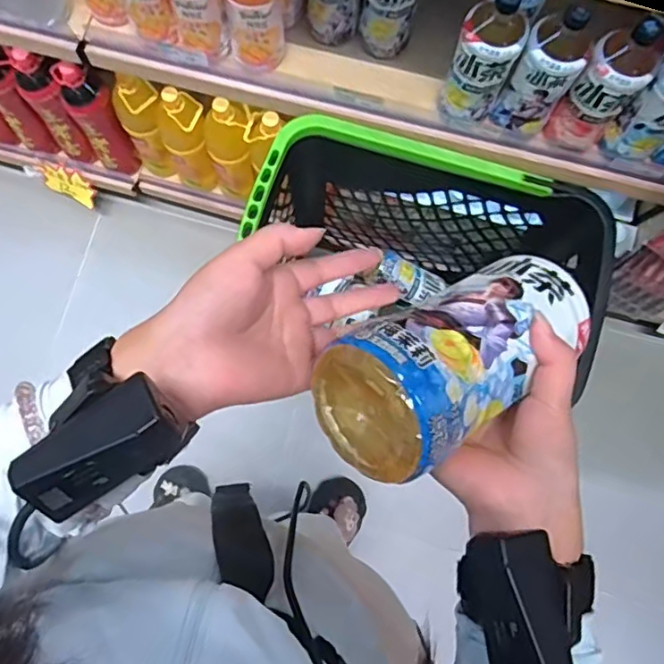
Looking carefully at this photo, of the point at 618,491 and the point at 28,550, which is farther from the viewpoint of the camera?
the point at 618,491

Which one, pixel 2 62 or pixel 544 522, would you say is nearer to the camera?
pixel 544 522

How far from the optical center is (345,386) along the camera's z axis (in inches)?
12.46

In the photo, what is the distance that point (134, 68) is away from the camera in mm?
984

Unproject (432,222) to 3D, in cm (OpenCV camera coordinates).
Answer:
(19.6, -21.2, 113.7)

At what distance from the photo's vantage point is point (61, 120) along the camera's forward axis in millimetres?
1174

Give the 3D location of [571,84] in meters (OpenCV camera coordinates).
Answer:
(0.335, -0.346, 0.831)

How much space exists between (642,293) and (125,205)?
116.0 centimetres

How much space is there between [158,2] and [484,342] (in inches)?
32.22

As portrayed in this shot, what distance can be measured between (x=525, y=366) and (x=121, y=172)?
1232mm

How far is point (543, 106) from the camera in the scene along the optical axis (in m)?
0.861

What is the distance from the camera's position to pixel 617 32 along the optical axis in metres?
0.766

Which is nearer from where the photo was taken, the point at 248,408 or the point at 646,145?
the point at 646,145

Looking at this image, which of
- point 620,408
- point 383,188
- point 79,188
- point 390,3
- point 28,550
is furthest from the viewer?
point 620,408

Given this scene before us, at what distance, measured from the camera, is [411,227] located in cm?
118.0

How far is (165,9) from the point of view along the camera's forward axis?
87.5 centimetres

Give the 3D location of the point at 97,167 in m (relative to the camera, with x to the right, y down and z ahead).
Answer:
(-0.545, -0.382, 1.327)

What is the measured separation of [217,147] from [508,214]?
1.886 feet

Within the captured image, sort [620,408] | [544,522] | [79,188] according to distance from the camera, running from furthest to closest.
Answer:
1. [620,408]
2. [79,188]
3. [544,522]

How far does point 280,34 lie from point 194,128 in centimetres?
30.0

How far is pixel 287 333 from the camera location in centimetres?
33.4

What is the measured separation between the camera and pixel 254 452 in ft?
4.647

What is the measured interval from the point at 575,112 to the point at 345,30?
0.377 meters
